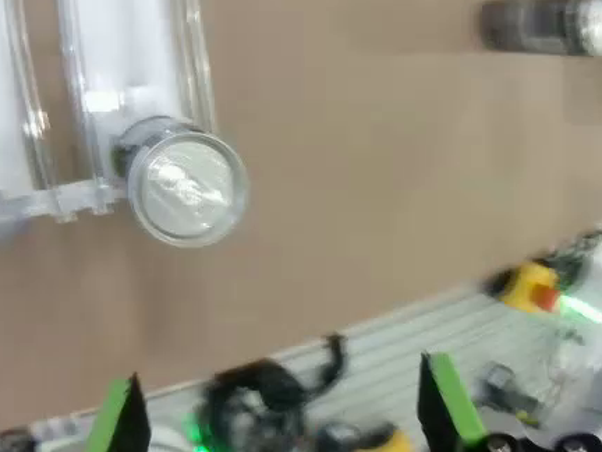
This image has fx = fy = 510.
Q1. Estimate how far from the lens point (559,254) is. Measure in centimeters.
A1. Maybe 79.4 centimeters.

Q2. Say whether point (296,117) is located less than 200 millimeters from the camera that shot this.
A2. no

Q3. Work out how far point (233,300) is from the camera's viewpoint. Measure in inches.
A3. Roughly 16.5 inches from the viewpoint.

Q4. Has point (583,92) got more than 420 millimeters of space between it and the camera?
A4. yes

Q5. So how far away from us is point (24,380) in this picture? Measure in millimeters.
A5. About 358 millimeters.

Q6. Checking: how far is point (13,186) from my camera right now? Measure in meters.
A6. Depth: 0.316 meters.

